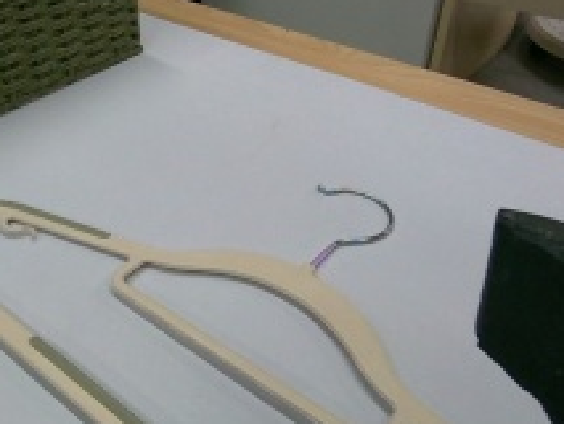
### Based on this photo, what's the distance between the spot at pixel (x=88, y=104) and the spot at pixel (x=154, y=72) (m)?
0.071 m

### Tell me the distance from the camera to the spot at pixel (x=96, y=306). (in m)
0.281 m

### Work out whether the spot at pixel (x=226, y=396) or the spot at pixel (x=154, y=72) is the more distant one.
the spot at pixel (x=154, y=72)

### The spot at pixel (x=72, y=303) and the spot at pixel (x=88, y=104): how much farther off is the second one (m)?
0.156 m

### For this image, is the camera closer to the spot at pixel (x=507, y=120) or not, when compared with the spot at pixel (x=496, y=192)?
no

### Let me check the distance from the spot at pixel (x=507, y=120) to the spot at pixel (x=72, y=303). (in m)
0.361 m

